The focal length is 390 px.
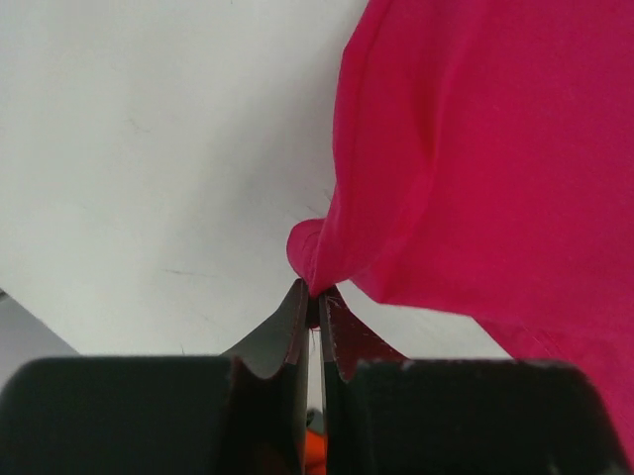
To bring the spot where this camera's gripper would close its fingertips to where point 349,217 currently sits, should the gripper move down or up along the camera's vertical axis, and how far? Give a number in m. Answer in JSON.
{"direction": "up", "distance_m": 0.029}

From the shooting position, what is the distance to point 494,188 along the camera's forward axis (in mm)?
167

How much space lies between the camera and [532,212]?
16.7cm

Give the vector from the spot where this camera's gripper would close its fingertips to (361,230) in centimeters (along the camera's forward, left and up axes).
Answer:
(2.0, -2.0, 2.3)

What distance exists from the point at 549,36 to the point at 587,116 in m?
0.033

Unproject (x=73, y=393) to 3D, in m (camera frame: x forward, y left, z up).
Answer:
(0.032, 0.020, -0.012)

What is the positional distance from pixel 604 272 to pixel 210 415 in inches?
7.44

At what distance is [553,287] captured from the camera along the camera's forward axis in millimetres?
175

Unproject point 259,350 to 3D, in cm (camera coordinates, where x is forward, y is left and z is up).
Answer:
(8.2, 1.3, -2.3)

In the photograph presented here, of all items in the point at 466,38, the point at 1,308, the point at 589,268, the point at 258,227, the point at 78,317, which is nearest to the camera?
the point at 466,38

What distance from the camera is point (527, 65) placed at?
14.4 cm

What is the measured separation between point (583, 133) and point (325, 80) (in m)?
0.105

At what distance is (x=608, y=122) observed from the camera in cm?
14.4

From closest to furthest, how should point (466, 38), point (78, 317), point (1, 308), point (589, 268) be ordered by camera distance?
point (466, 38) → point (589, 268) → point (78, 317) → point (1, 308)

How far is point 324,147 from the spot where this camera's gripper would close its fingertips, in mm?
69

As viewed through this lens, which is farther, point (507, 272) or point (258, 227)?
point (258, 227)

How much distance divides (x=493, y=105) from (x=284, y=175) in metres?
0.098

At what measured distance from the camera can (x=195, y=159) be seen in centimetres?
21.0

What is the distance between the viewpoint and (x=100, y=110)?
0.717 feet

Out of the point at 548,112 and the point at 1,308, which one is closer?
the point at 548,112

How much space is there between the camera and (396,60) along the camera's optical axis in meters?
0.157

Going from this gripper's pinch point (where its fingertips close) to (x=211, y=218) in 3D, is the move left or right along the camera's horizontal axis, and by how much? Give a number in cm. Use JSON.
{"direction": "left", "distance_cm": 6.1}

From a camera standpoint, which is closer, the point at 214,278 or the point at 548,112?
the point at 548,112

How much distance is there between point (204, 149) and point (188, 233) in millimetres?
56

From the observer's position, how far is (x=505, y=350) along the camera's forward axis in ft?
0.645

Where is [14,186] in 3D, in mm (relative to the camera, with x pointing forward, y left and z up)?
(278, 221, 41)

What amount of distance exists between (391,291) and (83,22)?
20.8 centimetres
